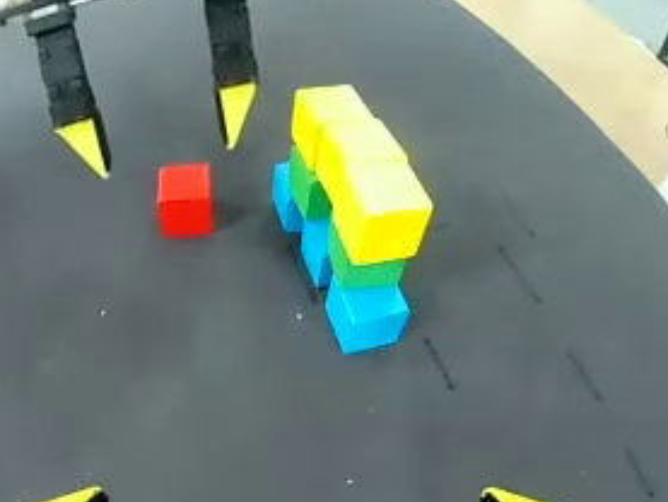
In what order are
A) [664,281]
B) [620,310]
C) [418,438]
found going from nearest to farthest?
1. [418,438]
2. [620,310]
3. [664,281]

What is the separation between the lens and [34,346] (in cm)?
23.1

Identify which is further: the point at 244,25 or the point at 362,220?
the point at 244,25

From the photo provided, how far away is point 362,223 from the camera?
0.198m

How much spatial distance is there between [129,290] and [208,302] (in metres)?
0.046

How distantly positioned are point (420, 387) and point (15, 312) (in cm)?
22.3

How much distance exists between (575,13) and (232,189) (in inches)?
123.39

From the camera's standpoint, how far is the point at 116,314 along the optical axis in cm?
25.0

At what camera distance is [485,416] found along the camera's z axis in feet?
0.784

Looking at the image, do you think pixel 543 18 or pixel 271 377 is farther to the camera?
pixel 543 18

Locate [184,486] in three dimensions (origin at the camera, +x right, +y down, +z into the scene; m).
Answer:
(-0.065, 0.101, 0.198)

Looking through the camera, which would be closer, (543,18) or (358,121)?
(358,121)

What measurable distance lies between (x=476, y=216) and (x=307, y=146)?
14.3 cm

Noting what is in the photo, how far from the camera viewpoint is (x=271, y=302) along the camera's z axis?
267mm

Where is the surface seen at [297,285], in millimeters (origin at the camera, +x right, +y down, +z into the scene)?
(-20, 19, 277)

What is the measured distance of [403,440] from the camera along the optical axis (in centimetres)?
22.6

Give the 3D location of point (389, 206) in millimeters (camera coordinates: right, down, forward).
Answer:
(21, -18, 197)

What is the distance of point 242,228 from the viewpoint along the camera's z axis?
11.78 inches

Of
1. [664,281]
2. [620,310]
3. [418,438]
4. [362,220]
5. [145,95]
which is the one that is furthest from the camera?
[145,95]

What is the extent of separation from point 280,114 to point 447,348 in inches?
8.66

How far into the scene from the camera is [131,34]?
45.1 cm

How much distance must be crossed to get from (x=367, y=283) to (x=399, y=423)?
0.068 meters

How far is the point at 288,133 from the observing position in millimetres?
365
